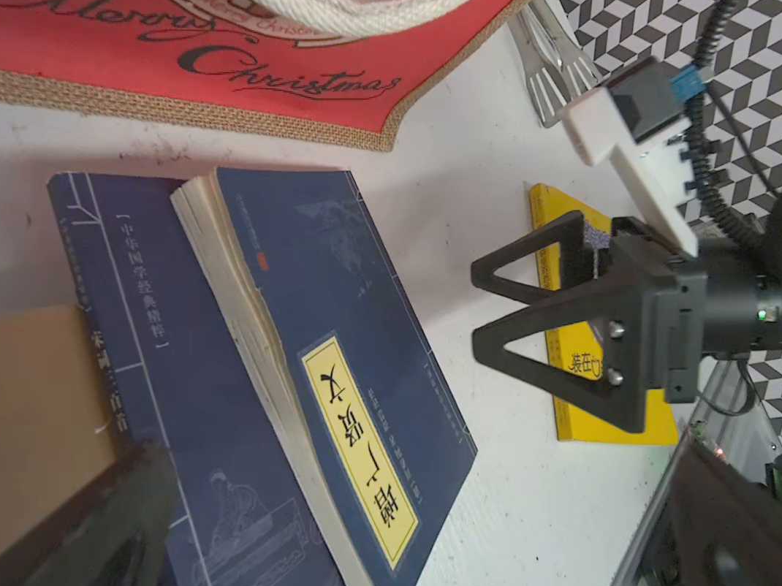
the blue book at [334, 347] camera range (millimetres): 237
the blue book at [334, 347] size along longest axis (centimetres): 19
